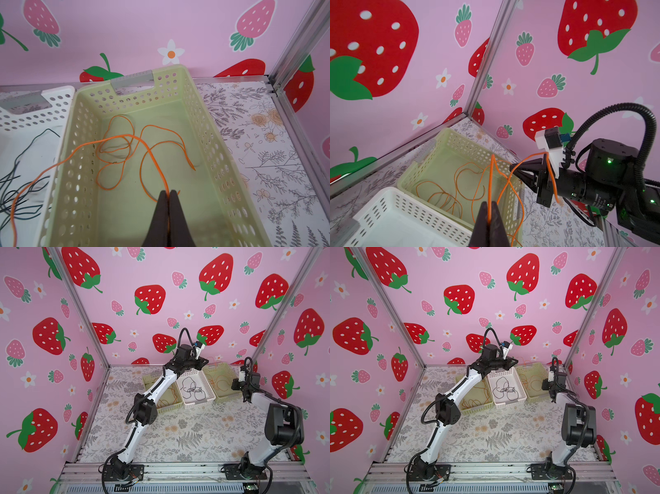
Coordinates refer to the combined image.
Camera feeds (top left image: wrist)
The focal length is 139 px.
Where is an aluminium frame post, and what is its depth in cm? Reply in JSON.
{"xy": [294, 64], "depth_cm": 31.3}
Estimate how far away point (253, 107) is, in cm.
30.2
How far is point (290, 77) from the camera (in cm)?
33.7
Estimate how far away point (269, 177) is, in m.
0.227
